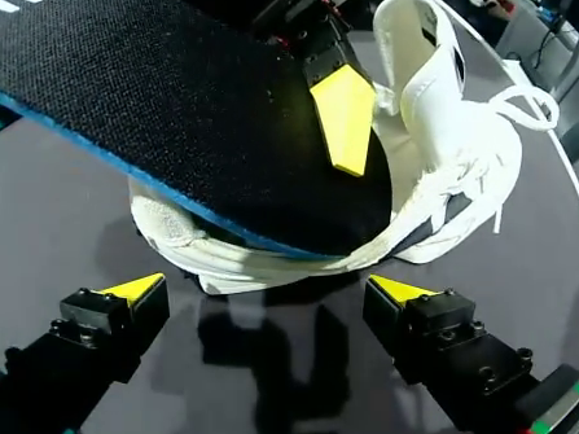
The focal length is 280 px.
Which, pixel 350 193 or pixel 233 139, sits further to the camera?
pixel 350 193

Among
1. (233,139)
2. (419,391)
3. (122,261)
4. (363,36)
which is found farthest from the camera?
(363,36)

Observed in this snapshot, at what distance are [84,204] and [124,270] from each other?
0.265 feet

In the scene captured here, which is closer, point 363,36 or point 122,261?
point 122,261

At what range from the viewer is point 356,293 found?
0.185 meters

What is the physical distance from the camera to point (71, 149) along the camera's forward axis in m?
0.222

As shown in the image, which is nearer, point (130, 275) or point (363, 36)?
point (130, 275)

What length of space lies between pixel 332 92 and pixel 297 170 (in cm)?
3.6

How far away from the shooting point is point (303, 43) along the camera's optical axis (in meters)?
0.116

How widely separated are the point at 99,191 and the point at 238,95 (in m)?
0.205

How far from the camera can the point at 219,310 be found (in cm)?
18.0

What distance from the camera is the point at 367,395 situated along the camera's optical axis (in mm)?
160

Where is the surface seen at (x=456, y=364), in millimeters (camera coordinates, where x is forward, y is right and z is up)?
(54, 43, -40)

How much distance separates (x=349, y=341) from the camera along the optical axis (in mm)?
174

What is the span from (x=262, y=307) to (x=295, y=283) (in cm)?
2.9

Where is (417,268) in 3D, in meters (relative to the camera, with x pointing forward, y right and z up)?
(0.190, 0.097, -0.041)

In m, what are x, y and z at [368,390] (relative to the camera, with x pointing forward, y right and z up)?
(0.161, 0.056, -0.125)

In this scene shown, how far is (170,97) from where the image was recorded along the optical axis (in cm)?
6.2

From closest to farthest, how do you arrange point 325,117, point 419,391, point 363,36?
point 325,117, point 419,391, point 363,36

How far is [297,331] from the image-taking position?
0.177 m

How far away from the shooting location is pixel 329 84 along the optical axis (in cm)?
9.9

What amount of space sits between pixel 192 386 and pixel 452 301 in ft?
0.571

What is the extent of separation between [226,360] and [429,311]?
0.479 feet
